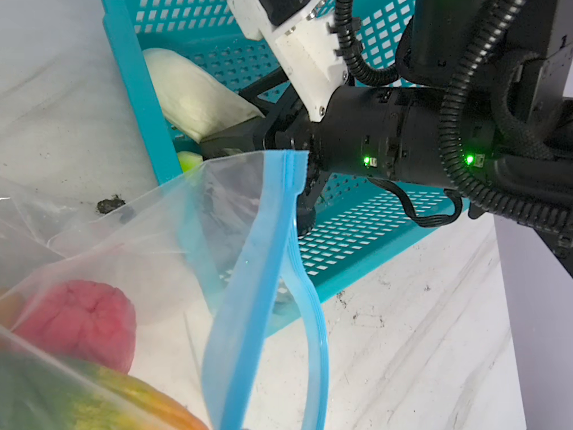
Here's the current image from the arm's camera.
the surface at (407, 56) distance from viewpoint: 23.6 centimeters
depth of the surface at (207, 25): 34.9 centimeters
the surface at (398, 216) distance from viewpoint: 39.0 centimeters
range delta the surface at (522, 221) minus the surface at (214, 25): -15.2 centimeters
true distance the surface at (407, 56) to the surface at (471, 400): 49.5 centimeters
